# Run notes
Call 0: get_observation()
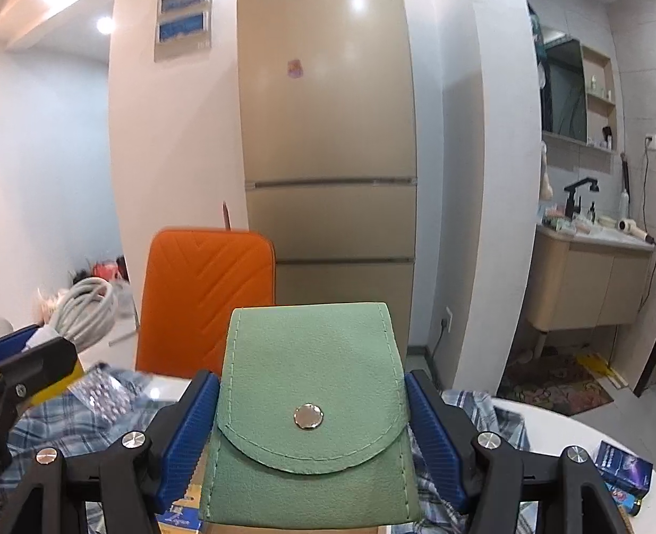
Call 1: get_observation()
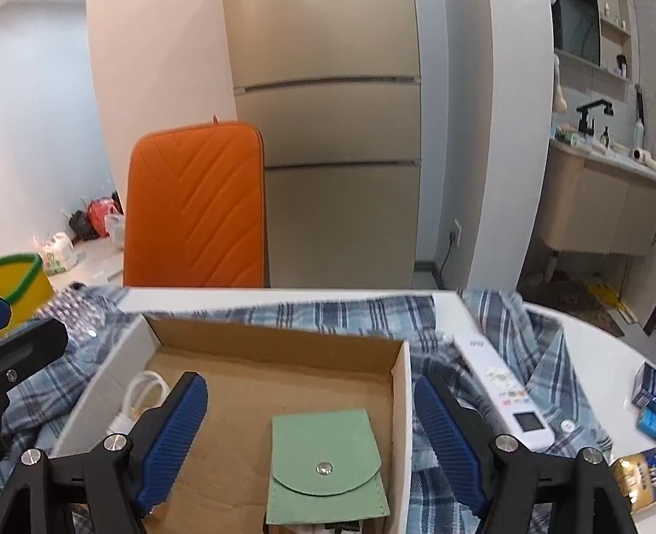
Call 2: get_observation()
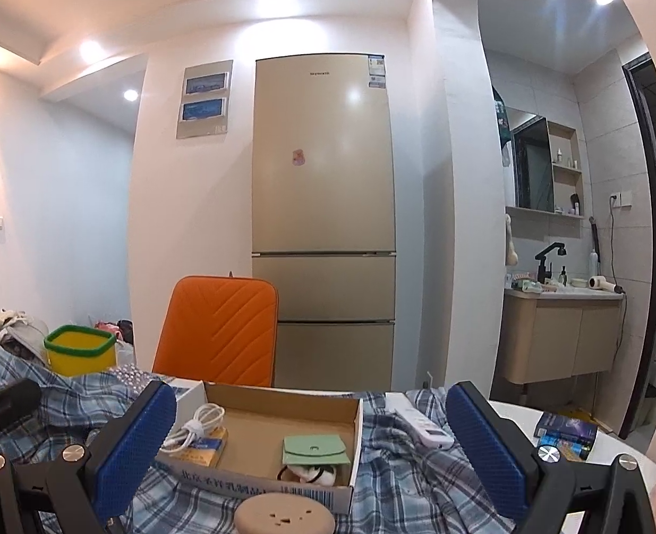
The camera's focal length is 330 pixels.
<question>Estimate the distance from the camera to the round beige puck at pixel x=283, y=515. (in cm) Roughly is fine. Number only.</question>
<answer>20</answer>
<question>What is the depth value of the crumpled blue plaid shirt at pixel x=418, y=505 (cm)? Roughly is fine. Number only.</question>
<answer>24</answer>
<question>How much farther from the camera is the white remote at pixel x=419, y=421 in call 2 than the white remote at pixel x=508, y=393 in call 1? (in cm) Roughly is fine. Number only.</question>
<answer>17</answer>
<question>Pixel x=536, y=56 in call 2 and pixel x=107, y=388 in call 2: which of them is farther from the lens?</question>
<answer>pixel x=536, y=56 in call 2</answer>
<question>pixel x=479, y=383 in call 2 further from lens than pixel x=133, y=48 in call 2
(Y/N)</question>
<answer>N</answer>
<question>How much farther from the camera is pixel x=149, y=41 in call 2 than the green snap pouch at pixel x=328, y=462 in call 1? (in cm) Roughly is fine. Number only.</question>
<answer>144</answer>
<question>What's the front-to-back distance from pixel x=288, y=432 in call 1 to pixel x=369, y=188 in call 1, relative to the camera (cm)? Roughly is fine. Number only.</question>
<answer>73</answer>
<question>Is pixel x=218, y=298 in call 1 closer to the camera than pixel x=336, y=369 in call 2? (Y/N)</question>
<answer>Y</answer>
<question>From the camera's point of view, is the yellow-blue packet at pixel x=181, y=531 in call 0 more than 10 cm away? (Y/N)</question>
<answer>Y</answer>
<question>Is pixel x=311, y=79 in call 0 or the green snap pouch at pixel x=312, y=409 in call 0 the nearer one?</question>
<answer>green snap pouch at pixel x=312, y=409 in call 0</answer>
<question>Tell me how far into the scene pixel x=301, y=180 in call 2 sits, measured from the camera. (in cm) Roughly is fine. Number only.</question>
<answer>114</answer>
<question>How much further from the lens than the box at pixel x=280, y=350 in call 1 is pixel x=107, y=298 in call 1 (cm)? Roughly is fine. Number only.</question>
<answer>10</answer>
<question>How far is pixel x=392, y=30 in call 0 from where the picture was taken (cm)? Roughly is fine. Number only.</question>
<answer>77</answer>
